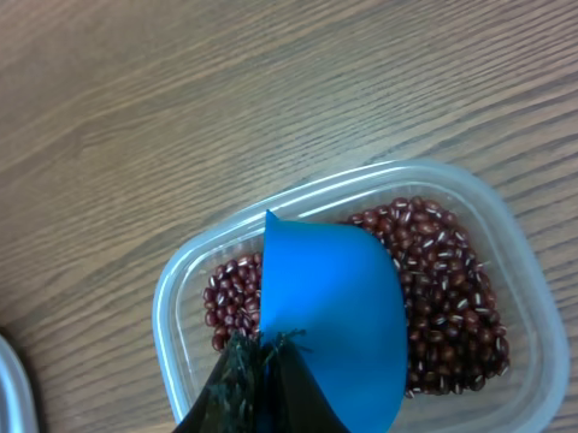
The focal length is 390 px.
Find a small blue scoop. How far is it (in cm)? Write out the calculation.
Location: (330, 282)
Opposite edges: (261, 319), (404, 326)
Span in pixels = sqrt((404 - 261)^2 + (326 - 319)^2) = 143 px
Physical span ≈ 4.5 cm
Depth = focal length * physical span / span in pixels = 390 * 4.5 / 143 = 12.3 cm
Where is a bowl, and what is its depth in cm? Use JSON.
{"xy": [514, 407], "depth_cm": 14.3}
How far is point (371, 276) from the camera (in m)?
0.13
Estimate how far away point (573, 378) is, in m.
0.19
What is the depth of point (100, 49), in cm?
29.8
